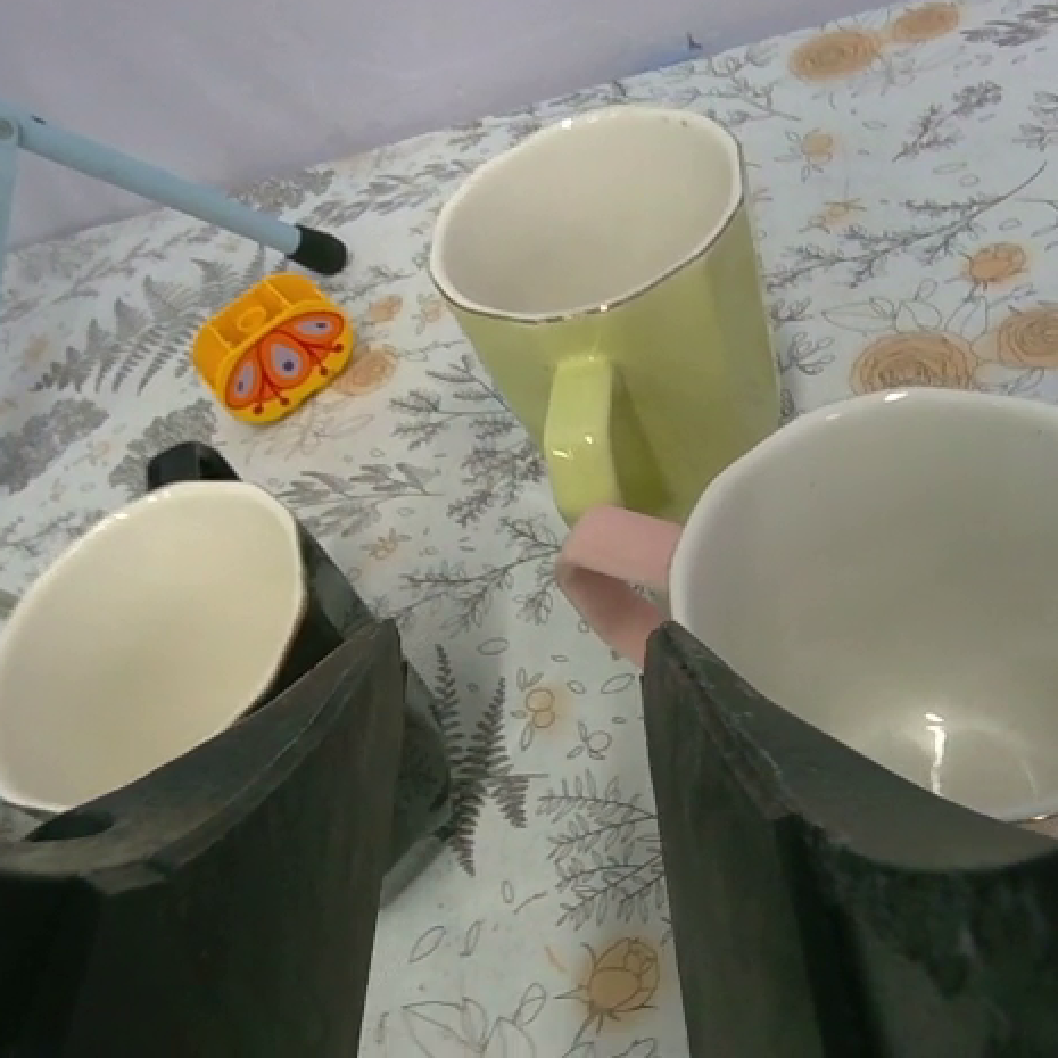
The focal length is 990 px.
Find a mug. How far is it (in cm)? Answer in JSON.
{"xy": [592, 255], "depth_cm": 28.5}
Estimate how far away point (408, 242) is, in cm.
47.4
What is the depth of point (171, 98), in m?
0.535
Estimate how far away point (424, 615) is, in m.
0.334
